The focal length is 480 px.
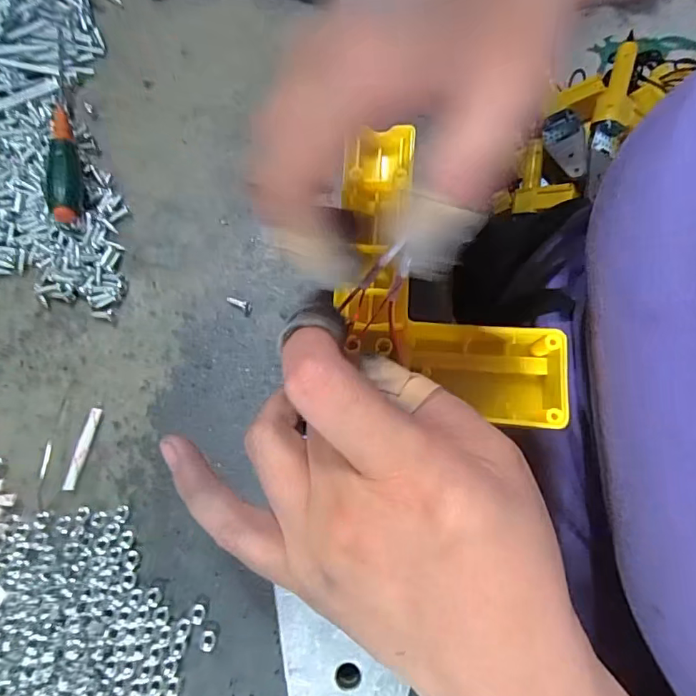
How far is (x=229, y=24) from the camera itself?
0.320 m

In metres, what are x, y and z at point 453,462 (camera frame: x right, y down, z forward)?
(0.030, 0.032, 0.134)

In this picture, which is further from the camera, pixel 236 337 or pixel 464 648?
pixel 236 337

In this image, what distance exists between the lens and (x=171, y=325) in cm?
24.8

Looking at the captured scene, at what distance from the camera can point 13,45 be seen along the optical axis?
301mm

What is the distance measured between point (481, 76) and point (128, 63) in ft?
0.927

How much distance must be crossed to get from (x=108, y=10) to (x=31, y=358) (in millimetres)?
259

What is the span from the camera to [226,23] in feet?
1.053

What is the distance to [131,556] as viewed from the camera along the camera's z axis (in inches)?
8.19

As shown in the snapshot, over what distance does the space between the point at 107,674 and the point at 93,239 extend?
0.680 ft

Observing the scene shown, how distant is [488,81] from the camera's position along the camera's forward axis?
130 mm

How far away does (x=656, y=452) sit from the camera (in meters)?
0.160

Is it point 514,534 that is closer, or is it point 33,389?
point 514,534

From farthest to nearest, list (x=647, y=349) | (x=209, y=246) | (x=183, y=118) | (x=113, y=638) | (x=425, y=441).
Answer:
(x=183, y=118) → (x=209, y=246) → (x=113, y=638) → (x=647, y=349) → (x=425, y=441)

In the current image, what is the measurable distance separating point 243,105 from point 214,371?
172mm

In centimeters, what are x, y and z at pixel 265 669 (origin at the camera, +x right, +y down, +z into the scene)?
(-3.4, 13.1, 19.4)

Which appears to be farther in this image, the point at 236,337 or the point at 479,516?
the point at 236,337

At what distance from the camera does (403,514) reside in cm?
13.2

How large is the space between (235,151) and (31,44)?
0.519 ft

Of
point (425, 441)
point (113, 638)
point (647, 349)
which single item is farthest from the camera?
point (113, 638)

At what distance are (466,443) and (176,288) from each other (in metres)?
0.175

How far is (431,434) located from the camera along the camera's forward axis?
13.6 centimetres

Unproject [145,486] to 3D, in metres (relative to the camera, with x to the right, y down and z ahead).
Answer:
(-0.093, 0.064, 0.220)
